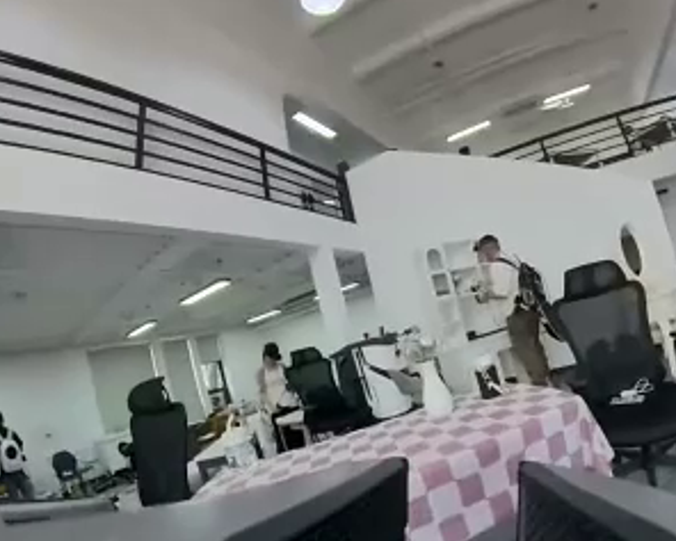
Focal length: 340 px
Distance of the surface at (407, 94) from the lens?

Somewhere near 6370 millimeters.

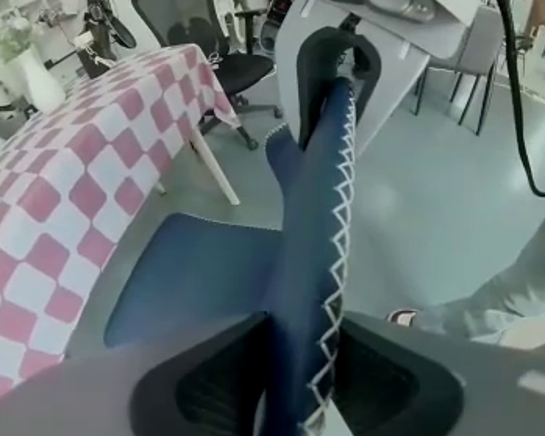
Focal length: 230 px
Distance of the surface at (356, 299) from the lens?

Somewhere near 858 millimeters.

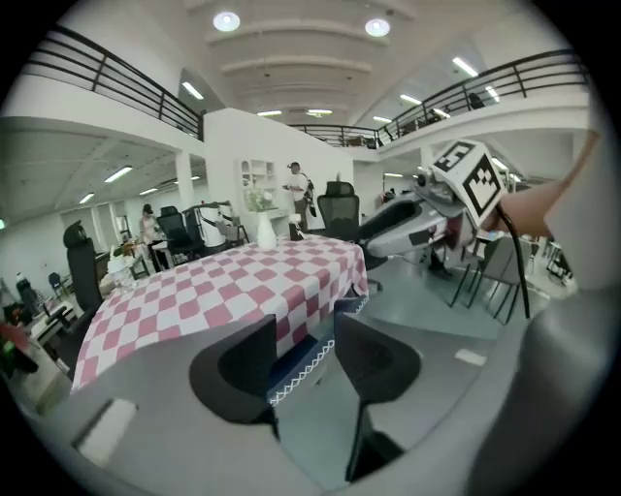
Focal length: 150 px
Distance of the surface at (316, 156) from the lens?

Somewhere near 3167 millimeters.

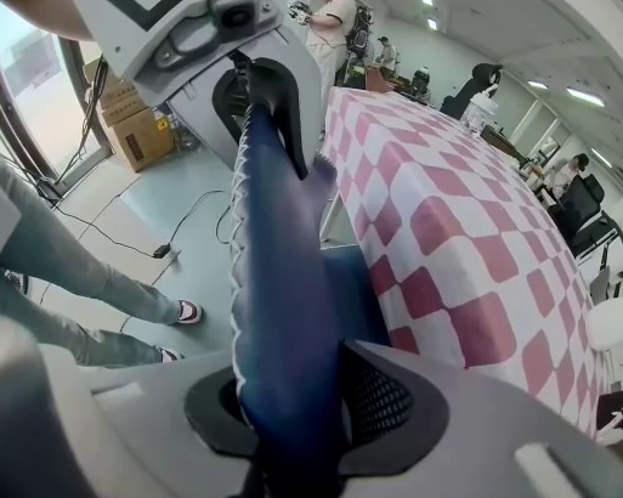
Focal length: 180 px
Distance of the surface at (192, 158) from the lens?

Somewhere near 1387 millimeters.

